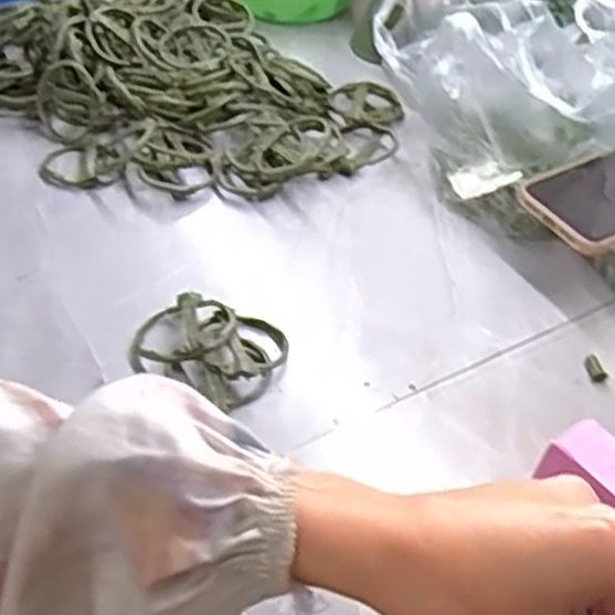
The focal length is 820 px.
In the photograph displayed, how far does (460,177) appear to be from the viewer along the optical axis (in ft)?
2.226

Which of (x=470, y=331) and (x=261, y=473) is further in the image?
(x=470, y=331)

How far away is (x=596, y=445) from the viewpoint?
17.67 inches

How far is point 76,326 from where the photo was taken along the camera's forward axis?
57.1 cm

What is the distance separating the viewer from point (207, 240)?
2.088 ft

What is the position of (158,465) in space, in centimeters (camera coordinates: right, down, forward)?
(-5.0, 5.3, 27.5)

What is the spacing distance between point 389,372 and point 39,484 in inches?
12.52

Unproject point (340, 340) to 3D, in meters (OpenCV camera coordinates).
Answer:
(0.023, 0.023, 0.572)

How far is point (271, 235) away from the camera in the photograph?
2.109 ft

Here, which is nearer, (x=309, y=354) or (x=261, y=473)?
(x=261, y=473)

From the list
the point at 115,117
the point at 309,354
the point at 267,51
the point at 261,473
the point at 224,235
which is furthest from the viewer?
the point at 267,51

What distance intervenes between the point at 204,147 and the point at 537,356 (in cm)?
32.8

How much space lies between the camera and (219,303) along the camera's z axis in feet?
1.871

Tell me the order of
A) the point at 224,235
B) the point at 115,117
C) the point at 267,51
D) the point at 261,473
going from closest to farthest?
the point at 261,473, the point at 224,235, the point at 115,117, the point at 267,51

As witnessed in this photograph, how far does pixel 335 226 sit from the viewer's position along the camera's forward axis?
0.657 metres

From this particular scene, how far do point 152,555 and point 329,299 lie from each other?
0.346 m

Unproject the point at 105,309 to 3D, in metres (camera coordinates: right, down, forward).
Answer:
(-0.145, 0.001, 0.582)

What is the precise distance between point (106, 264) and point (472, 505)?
0.391m

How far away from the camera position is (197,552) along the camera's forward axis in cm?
27.1

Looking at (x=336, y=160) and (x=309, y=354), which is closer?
(x=309, y=354)

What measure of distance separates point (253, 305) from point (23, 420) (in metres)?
0.300

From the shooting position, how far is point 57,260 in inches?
24.22

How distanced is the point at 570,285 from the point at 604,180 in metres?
0.093
